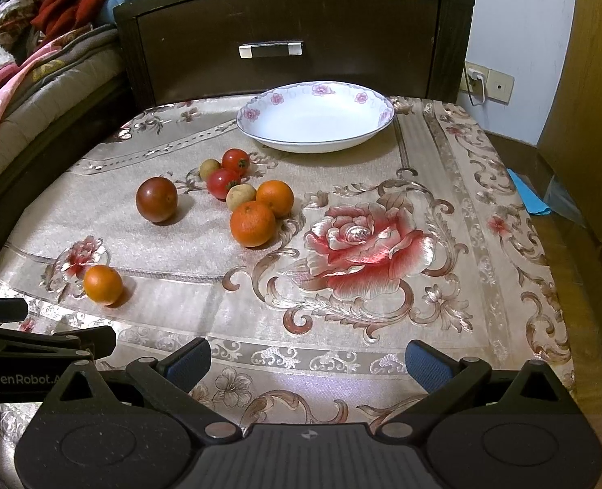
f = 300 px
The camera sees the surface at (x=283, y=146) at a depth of 279 mm.
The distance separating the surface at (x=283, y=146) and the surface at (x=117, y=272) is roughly 191 mm.
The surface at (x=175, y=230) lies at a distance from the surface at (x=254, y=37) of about 308 mm.
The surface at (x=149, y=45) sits 368 mm from the camera.
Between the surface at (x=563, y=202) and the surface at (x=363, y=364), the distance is 804 mm.
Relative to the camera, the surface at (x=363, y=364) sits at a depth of 163 mm.
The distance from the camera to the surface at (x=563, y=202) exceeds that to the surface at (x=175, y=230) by 319 mm.
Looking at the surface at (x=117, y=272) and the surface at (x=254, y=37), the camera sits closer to the surface at (x=117, y=272).
